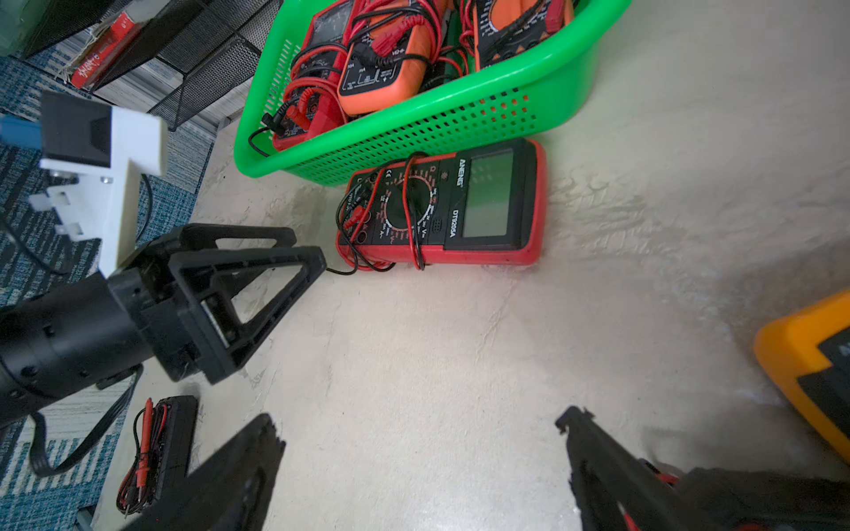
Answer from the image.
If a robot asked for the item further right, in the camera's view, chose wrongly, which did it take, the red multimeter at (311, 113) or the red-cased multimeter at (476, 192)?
The red multimeter.
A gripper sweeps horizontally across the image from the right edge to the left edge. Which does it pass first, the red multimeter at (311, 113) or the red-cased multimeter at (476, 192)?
The red-cased multimeter.
